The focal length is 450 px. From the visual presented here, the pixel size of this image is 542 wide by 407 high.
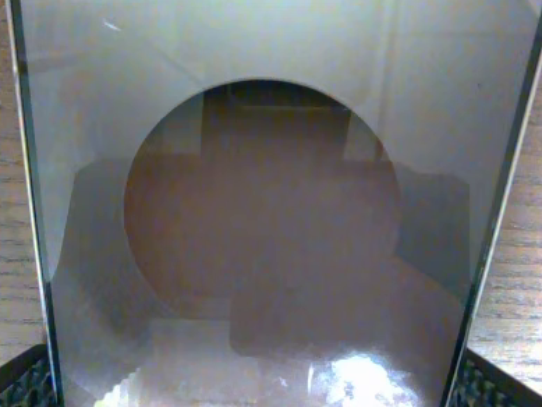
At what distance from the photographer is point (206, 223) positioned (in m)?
0.079

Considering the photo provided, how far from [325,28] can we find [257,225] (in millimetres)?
34

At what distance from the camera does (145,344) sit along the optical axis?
8.6 cm

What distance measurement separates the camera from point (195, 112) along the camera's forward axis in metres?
0.073

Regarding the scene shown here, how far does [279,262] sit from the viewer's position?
0.082 metres

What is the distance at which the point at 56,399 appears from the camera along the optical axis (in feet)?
0.290

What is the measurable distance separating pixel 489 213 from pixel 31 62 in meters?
0.081

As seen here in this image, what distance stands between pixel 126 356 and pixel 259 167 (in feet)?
0.149

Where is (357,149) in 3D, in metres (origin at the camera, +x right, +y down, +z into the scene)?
(0.014, -0.009, 0.076)

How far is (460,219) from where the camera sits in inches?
3.20

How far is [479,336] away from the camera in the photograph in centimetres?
9.5

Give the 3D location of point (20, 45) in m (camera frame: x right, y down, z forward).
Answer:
(-0.039, -0.025, 0.069)

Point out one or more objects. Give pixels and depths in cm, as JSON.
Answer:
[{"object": "phone", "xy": [262, 213], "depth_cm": 7.9}]

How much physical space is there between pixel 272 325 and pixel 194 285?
17 mm

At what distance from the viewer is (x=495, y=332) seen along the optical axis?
9.5cm
